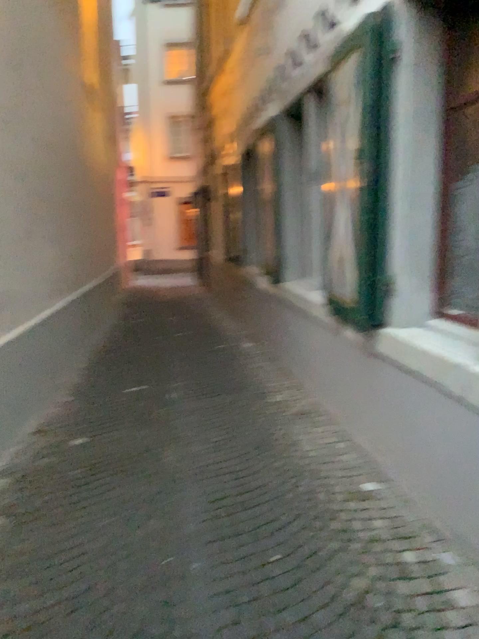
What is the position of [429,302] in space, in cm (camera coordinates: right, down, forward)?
(95, -5, 264)

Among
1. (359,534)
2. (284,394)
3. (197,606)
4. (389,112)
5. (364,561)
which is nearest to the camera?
(197,606)

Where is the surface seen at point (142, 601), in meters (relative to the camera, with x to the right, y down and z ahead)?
(-0.35, 1.06, 1.94)

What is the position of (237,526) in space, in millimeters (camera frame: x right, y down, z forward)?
(-7, 984, 2430)

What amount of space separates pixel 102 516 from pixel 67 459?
0.74 meters

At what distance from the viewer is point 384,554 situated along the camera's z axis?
214cm

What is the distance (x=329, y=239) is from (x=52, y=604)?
2080 millimetres

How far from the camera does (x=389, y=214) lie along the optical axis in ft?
8.44

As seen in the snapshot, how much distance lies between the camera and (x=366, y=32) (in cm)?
244

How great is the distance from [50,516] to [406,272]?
208 centimetres

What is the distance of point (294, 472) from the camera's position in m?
2.94

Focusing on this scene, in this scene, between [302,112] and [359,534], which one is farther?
[302,112]

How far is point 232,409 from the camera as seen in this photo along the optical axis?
408 centimetres

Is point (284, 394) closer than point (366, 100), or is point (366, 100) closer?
point (366, 100)

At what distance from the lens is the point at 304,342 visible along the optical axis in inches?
151

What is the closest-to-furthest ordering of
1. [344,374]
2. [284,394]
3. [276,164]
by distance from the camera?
[344,374] < [284,394] < [276,164]

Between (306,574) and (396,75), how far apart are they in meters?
2.20

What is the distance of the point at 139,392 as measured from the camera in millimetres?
4570

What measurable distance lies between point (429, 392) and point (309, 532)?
2.70 ft

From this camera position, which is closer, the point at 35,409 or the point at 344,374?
the point at 344,374

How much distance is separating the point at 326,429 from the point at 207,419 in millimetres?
936

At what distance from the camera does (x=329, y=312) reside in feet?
9.48

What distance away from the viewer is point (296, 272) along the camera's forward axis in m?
4.12
